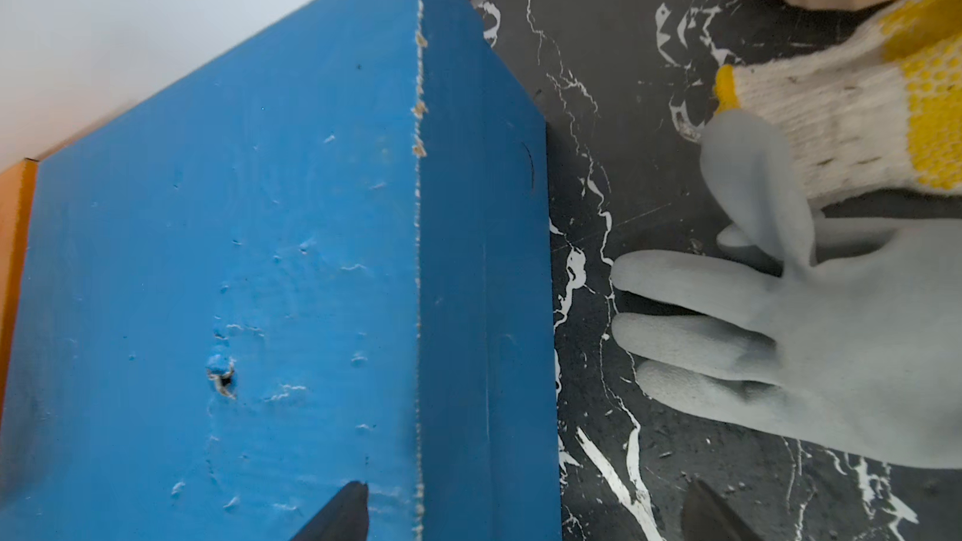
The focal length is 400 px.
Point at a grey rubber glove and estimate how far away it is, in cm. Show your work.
Pixel: (922, 350)
Edge pixels: (825, 445), (921, 220)
Size in pixels = √((921 - 825)² + (445 - 220)²) = 245 px
Physical size ≈ 8.4 cm
Depth = focal length · physical size / size in pixels = 400 · 8.4 / 245 = 13.7 cm
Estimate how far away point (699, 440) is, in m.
0.185
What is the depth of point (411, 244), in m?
0.118
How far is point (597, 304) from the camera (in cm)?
21.3
